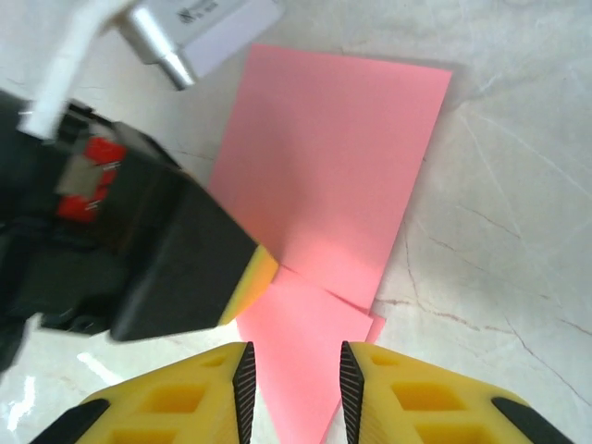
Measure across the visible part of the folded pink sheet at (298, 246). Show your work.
Actual size ≈ 16.0 cm
Edge pixels: (260, 389), (349, 56)
Size in pixels = sqrt((349 - 260)^2 + (389 - 56)^2) = 345 px
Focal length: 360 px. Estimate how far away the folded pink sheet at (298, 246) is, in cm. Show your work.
Distance = focal length * actual size / size in pixels = 360 * 16.0 / 345 = 16.7 cm
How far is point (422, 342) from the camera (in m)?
0.149
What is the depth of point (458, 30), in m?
0.141
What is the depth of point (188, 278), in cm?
12.2
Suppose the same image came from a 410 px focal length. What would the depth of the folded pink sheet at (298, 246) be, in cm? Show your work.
Distance = focal length * actual size / size in pixels = 410 * 16.0 / 345 = 19.0 cm
